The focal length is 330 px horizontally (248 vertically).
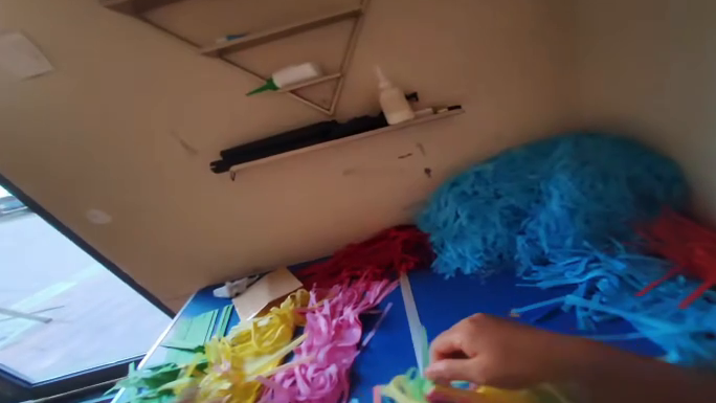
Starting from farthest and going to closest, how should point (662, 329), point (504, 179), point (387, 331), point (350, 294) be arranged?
point (350, 294), point (504, 179), point (387, 331), point (662, 329)

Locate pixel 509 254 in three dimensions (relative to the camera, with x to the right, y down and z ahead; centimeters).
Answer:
(32.4, 15.1, 66.4)

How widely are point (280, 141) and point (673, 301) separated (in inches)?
31.45

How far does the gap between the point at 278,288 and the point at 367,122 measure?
569 mm

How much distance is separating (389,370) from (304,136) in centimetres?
60.8

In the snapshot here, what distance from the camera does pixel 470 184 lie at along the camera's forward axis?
2.366ft

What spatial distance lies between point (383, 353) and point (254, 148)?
1.975 ft

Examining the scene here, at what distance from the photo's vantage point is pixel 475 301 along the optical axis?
605 millimetres

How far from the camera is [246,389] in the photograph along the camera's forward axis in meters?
0.570

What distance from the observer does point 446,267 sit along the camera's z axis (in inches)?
28.27

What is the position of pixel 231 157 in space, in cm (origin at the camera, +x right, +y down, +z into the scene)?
(-26.9, -12.7, 77.7)

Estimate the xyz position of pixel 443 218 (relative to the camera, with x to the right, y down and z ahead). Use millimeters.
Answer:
(202, 54, 752)

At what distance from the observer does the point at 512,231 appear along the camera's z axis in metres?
0.669

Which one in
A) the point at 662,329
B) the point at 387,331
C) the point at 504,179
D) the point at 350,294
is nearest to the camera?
the point at 662,329

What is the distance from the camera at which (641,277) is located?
47.1 centimetres

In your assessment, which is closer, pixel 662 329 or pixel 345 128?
pixel 662 329

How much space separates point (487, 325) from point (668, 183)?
607 mm

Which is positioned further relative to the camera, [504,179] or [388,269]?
[388,269]

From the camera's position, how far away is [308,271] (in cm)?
88.4

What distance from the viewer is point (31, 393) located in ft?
4.937

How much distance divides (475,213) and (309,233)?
60.9cm

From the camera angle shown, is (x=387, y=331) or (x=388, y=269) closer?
(x=387, y=331)

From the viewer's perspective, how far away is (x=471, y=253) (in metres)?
0.686
